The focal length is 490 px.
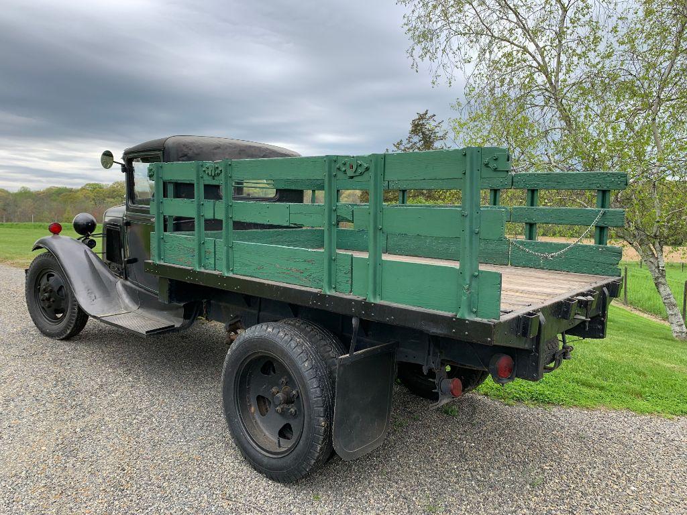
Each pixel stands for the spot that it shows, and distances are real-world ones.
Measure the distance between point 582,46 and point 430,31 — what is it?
10.7 feet

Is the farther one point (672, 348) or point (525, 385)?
point (672, 348)

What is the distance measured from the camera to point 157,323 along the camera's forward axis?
4.48 meters

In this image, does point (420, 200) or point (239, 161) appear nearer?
point (239, 161)

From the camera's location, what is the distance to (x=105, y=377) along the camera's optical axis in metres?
4.58

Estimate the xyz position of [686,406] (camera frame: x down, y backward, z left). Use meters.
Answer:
(1.34, -4.40, -3.08)

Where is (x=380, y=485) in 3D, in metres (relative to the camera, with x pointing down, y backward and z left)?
(1.38, -2.97, -0.22)

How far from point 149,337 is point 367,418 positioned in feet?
13.5

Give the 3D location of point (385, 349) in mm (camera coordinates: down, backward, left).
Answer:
(526, -2791, -239)

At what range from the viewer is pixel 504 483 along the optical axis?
119 inches

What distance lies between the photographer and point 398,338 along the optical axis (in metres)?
2.83

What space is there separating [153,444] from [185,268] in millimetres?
1252

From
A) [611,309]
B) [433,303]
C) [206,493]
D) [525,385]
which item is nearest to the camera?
[433,303]

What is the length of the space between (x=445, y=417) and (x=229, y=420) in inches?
67.6

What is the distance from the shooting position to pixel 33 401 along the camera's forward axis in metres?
4.04

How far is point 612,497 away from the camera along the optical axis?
293 cm

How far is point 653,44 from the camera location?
981 centimetres

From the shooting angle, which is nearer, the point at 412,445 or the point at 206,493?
the point at 206,493

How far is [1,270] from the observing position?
11656mm

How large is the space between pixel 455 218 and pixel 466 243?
14cm

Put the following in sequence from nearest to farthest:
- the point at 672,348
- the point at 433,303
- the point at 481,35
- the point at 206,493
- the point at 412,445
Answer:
the point at 433,303 → the point at 206,493 → the point at 412,445 → the point at 672,348 → the point at 481,35

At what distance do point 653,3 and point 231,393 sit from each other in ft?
37.7

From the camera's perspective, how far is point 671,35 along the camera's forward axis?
9.73m
